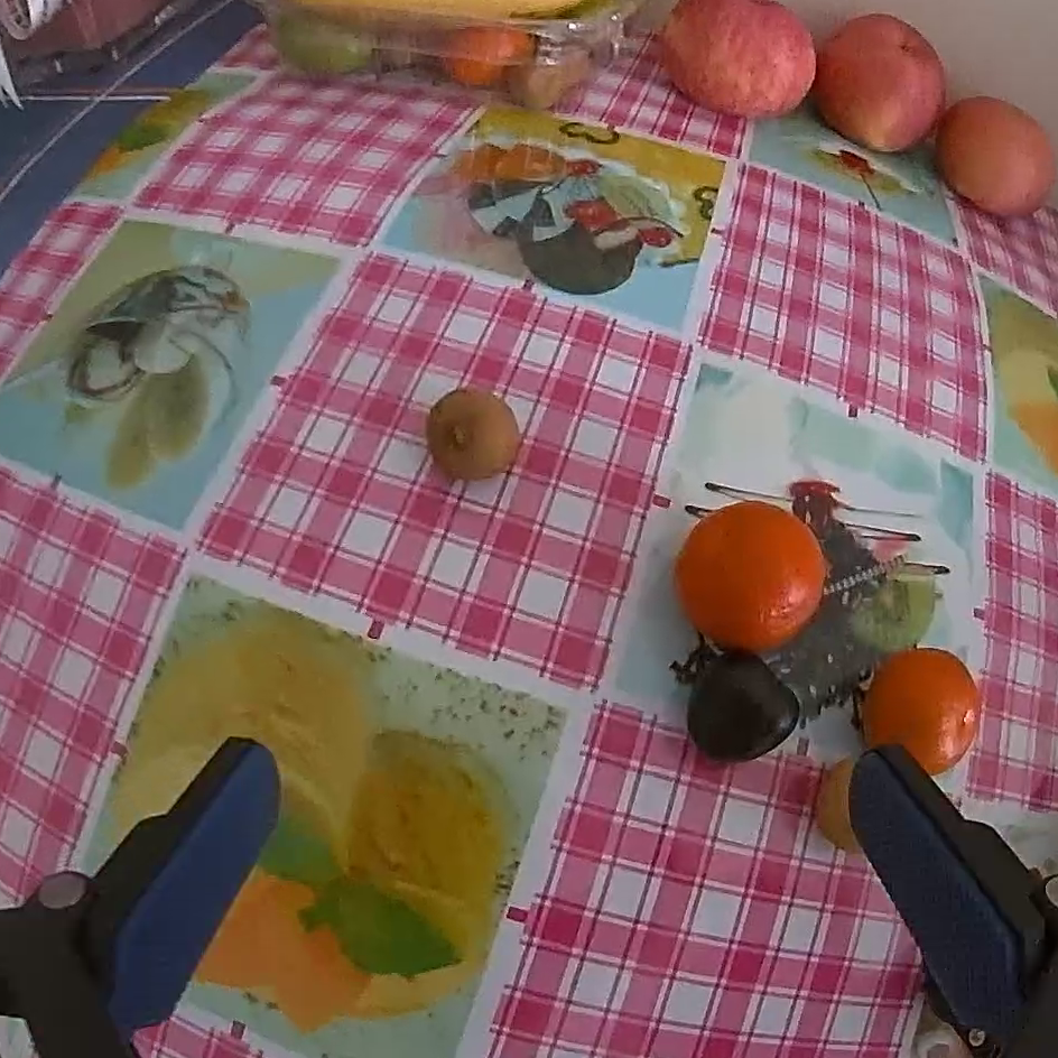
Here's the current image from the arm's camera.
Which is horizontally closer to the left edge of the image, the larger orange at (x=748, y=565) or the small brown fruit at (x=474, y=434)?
the small brown fruit
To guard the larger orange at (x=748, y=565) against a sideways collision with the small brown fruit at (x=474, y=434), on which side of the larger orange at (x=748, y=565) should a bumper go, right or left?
left
